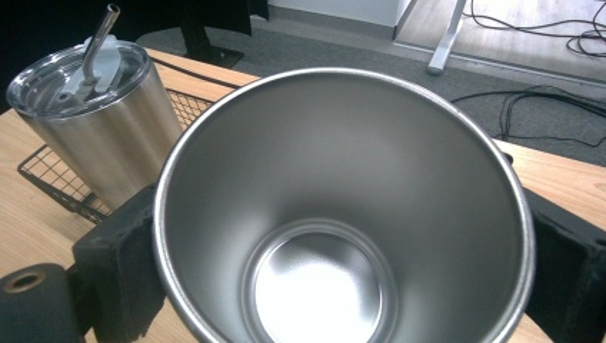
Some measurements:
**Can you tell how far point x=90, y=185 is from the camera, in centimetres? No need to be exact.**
23 cm.

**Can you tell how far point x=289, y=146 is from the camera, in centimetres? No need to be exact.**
10 cm.

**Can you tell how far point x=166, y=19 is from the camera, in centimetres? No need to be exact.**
137 cm.

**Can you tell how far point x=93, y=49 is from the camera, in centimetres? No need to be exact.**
18 cm.

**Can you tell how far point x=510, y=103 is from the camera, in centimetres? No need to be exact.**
132 cm.

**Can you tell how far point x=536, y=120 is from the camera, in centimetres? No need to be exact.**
125 cm.

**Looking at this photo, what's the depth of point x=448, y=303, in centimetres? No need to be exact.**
8 cm.

